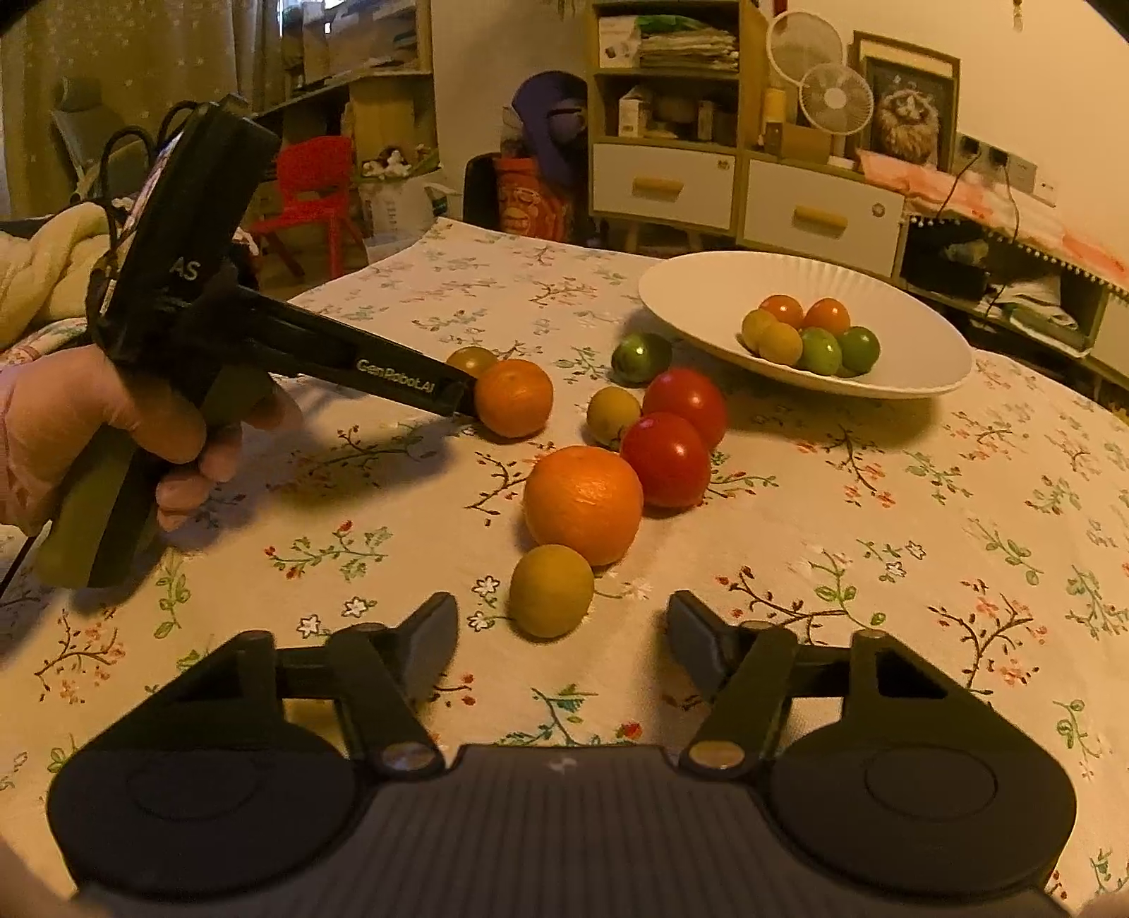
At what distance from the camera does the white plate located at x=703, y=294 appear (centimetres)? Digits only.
32.4
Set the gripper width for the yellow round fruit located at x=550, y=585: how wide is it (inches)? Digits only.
1.0
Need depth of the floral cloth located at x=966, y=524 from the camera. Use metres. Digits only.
0.183
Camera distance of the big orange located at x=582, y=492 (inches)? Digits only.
6.6
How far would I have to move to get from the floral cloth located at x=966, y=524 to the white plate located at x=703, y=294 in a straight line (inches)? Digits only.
8.6
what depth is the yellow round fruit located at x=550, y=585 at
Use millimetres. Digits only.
152
